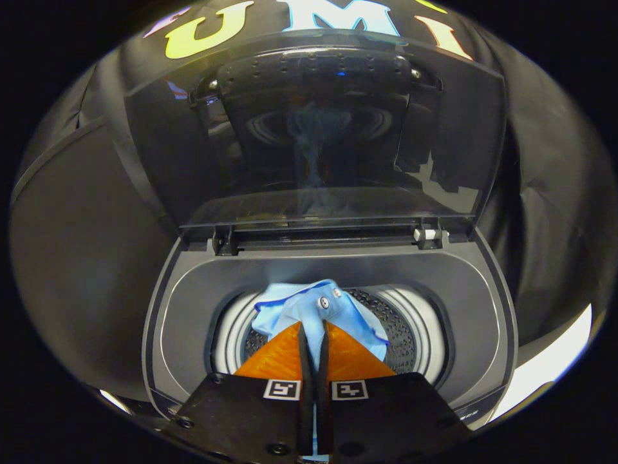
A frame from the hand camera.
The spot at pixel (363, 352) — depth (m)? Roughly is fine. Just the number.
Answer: 0.09
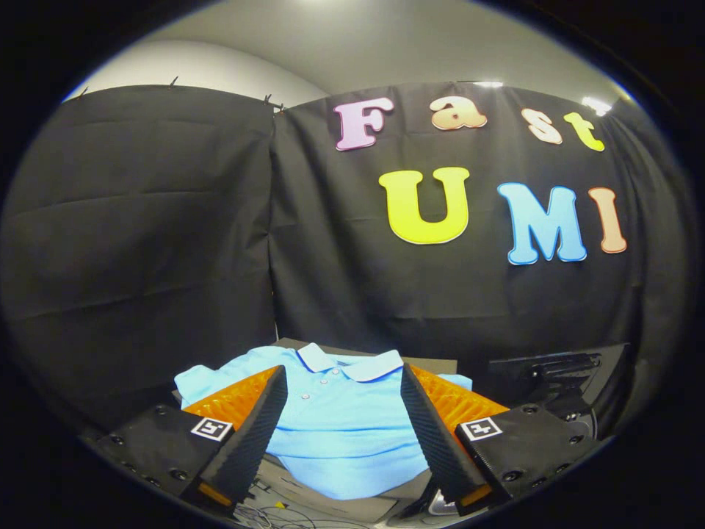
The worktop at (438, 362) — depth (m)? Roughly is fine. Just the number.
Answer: 0.37
